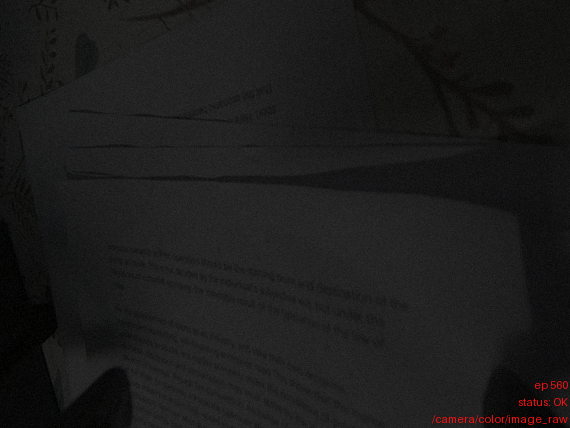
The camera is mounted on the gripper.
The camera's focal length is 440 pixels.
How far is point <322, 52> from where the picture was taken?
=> 12.0 cm
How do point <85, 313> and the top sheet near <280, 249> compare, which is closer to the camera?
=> the top sheet near <280, 249>
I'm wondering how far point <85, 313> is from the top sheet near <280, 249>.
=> 14.3 cm
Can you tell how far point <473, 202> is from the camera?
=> 10.4 cm
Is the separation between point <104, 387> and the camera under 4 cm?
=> nope
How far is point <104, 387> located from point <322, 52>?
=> 9.0 cm
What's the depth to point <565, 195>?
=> 9.2 cm
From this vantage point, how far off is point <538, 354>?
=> 10.4 cm
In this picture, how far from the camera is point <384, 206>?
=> 11.9 cm
